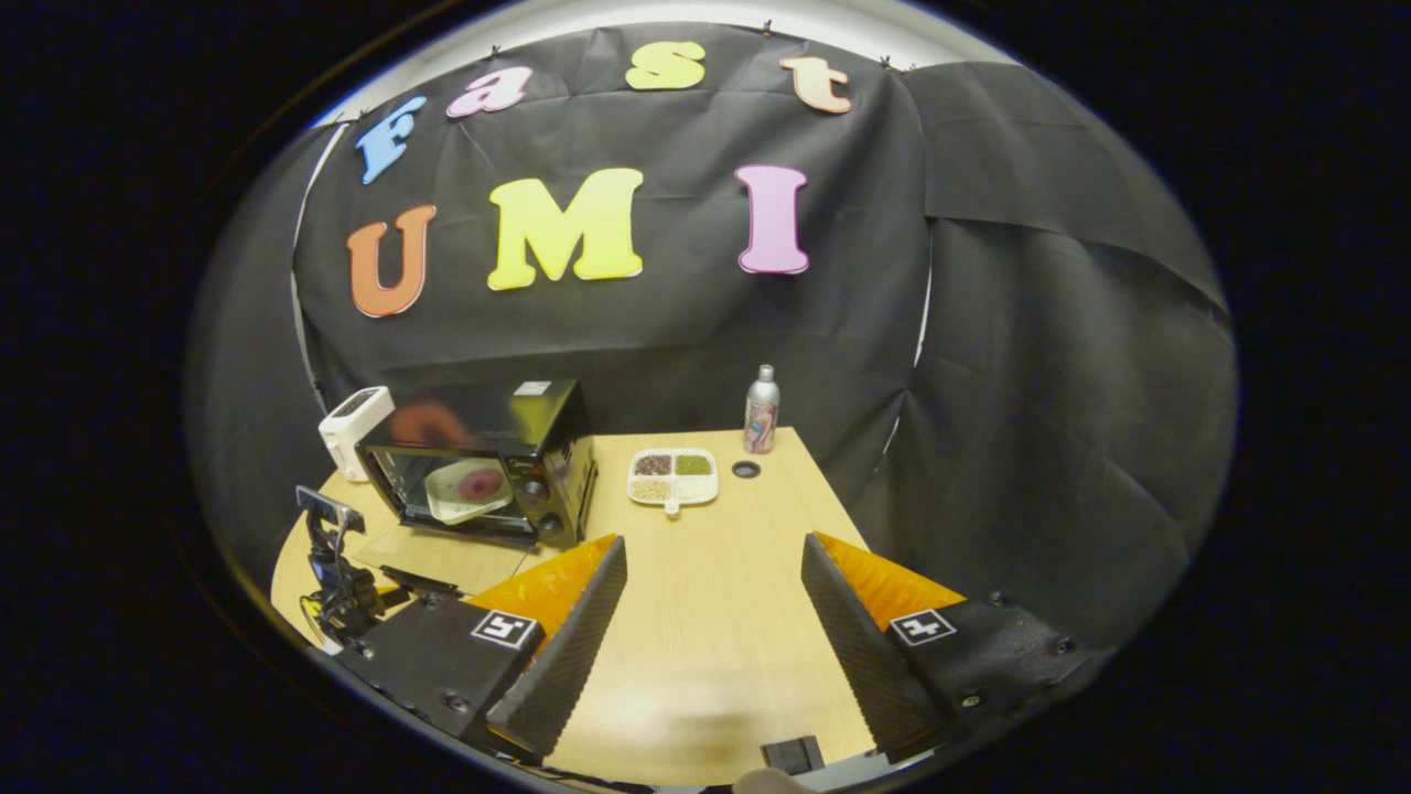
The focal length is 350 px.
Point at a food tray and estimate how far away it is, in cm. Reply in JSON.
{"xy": [692, 489], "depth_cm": 57.9}
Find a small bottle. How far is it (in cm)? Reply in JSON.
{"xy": [762, 400], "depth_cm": 65.4}
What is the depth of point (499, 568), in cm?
39.2
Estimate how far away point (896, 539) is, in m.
0.906
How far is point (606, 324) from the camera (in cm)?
73.2
